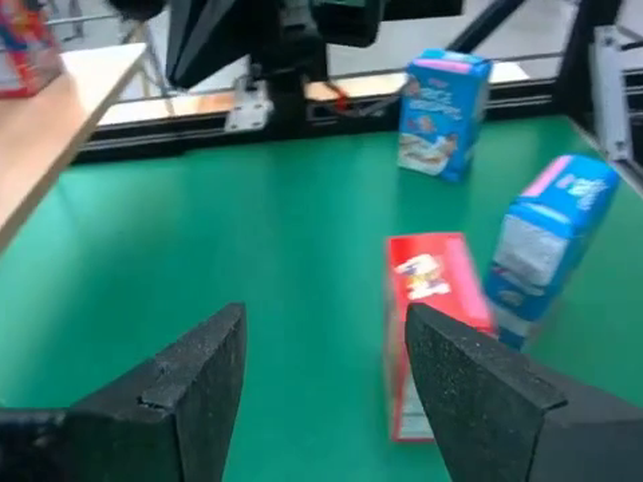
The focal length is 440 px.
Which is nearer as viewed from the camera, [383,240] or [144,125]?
[383,240]

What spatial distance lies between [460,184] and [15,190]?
1.363 ft

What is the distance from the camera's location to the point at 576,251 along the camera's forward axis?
0.27m

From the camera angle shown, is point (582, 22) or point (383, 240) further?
point (582, 22)

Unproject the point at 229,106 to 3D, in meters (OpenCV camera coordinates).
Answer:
(-0.143, -0.209, 0.667)

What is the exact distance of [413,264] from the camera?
0.23 metres

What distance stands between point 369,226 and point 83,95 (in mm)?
296

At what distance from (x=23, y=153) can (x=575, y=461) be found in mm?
373

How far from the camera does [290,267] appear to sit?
0.41 m

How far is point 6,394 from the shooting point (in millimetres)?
326

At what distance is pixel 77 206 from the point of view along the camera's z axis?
1.658 ft

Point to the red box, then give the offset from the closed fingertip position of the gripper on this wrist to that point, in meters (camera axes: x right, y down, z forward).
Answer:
[429, 275], offset (0.053, -0.003, 0.117)

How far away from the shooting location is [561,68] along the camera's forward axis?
0.55 metres

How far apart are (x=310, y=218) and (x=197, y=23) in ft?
0.83

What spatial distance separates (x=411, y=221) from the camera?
44.7 centimetres

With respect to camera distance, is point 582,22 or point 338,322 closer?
point 338,322

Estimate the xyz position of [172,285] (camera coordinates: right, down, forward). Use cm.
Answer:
(-14.2, 4.3, 40.1)

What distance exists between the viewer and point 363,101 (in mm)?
608
